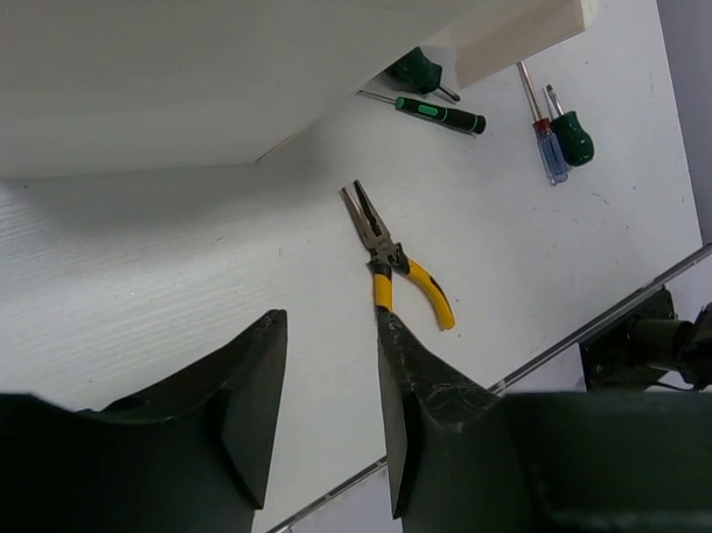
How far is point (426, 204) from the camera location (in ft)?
1.43

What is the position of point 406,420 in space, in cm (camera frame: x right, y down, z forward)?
(0.8, 2.5, 7.3)

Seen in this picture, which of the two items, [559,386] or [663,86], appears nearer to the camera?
[559,386]

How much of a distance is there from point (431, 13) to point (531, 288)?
0.41 metres

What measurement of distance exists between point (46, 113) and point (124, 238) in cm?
13.6

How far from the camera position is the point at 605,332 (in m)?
0.56

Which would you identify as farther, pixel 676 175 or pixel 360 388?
pixel 676 175

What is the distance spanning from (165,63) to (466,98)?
369mm

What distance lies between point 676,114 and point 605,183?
0.21m

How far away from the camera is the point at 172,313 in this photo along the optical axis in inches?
12.64

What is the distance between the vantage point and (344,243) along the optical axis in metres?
0.39

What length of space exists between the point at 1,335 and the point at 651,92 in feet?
2.55

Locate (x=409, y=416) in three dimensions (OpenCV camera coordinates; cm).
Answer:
(0.8, 2.4, 7.3)

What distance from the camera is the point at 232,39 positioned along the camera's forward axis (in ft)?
0.47

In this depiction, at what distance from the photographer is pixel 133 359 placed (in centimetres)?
30.8

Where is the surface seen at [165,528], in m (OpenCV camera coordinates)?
(-0.027, 0.037, 0.063)

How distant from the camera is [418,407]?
7.3 centimetres

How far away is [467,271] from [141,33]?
378mm

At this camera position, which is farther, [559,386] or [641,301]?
[641,301]

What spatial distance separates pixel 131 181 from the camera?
30.9 centimetres

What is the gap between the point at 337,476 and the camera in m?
0.38

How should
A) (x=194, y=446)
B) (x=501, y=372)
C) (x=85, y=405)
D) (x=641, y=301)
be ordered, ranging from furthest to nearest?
(x=641, y=301) > (x=501, y=372) > (x=85, y=405) > (x=194, y=446)

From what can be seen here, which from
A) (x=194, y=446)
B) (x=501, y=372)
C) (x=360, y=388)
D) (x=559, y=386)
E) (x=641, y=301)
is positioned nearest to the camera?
(x=194, y=446)
